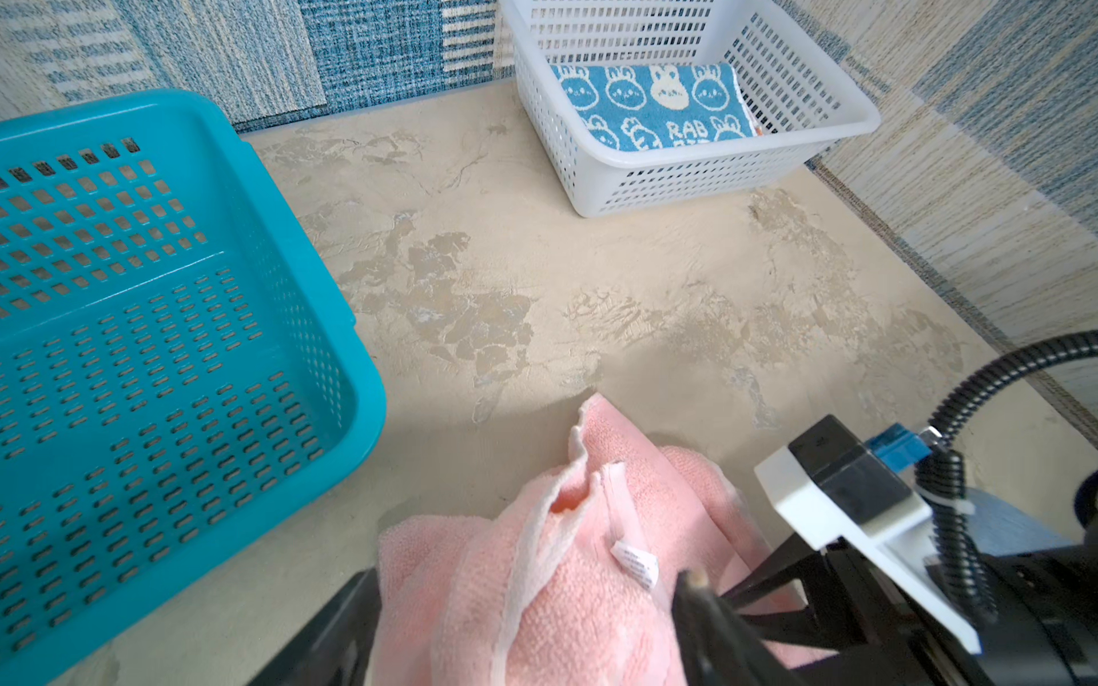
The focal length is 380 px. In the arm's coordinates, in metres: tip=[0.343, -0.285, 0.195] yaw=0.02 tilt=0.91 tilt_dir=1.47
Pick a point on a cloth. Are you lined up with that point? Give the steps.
Cloth: at (512, 601)
Spot straight below the gripper: (481, 533)
Gap right in the picture ≈ 0.007 m
Gap up in the picture ≈ -0.020 m
Picture right, in the arm's axes = (cos(yaw), sin(yaw)) = (cos(0.02), sin(0.02)) = (1.000, 0.020)
Picture up, in the arm's axes = (-sin(yaw), cos(yaw)) = (-0.020, 1.000)
Move = gap right × picture right + gap up × picture up = 0.007 × (1.000, 0.020) + (-0.020) × (-0.020, 1.000) = (0.007, -0.020) m
Target = tip + move = (0.343, -0.285) + (0.007, -0.020) = (0.350, -0.305) m
Distance to move = √(0.007² + (-0.020)²) = 0.021 m
Lined up (within 0.02 m)? 0.021 ≥ 0.02, so no
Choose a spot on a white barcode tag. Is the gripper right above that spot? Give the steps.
White barcode tag: at (638, 563)
Spot straight below the gripper: (481, 533)
Gap right in the picture ≈ 0.082 m
Gap up in the picture ≈ -0.013 m
Picture right, in the arm's axes = (cos(yaw), sin(yaw)) = (cos(0.02), sin(0.02)) = (1.000, 0.020)
Picture up, in the arm's axes = (-sin(yaw), cos(yaw)) = (-0.020, 1.000)
Move = gap right × picture right + gap up × picture up = 0.082 × (1.000, 0.020) + (-0.013) × (-0.020, 1.000) = (0.082, -0.011) m
Target = tip + move = (0.343, -0.285) + (0.082, -0.011) = (0.425, -0.296) m
Distance to move = √(0.082² + (-0.011)²) = 0.083 m
Lined up (within 0.02 m)? 0.083 ≥ 0.02, so no
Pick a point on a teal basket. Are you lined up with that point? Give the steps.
Teal basket: at (192, 394)
Spot straight below the gripper: (481, 533)
Gap right in the picture ≈ -0.200 m
Gap up in the picture ≈ 0.081 m
Picture right, in the arm's axes = (cos(yaw), sin(yaw)) = (cos(0.02), sin(0.02)) = (1.000, 0.020)
Picture up, in the arm's axes = (-sin(yaw), cos(yaw)) = (-0.020, 1.000)
Move = gap right × picture right + gap up × picture up = -0.200 × (1.000, 0.020) + 0.081 × (-0.020, 1.000) = (-0.202, 0.077) m
Target = tip + move = (0.343, -0.285) + (-0.202, 0.077) = (0.141, -0.208) m
Distance to move = √((-0.202)² + 0.077²) = 0.216 m
Lined up (within 0.02 m)? 0.216 ≥ 0.02, so no
